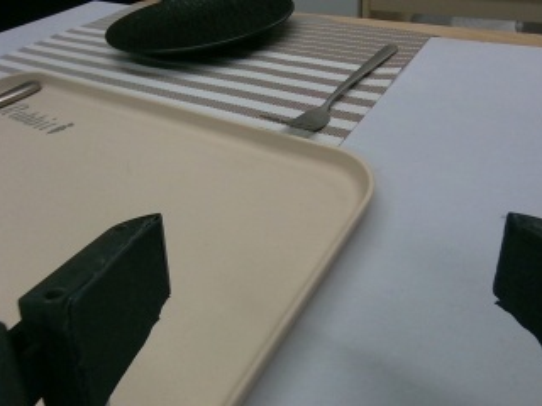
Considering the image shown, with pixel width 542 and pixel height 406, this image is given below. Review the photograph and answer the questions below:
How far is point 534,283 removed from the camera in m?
0.079

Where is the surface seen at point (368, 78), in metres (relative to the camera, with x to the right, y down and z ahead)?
(0.082, -0.104, 0.303)

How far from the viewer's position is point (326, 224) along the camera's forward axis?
186 millimetres

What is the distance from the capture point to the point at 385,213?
18.9cm

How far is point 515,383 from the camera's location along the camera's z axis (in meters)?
0.121

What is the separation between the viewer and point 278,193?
0.681 ft

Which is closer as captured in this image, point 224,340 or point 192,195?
point 224,340

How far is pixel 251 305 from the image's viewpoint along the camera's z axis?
158 mm

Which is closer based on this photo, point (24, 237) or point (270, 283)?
point (270, 283)

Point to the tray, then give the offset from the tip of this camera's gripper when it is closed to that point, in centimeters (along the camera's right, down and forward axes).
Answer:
[221,229], offset (-4.3, 0.5, 8.2)

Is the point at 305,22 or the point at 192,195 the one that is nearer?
the point at 192,195

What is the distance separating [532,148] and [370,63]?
15.5 centimetres

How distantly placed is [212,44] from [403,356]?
0.304 m

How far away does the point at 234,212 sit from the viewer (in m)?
0.202

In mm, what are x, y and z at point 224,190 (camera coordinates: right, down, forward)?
(-26, -7, 216)

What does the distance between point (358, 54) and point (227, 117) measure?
14.9 centimetres

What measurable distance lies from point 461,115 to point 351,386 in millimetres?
201

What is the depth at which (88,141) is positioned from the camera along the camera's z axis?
0.278 metres
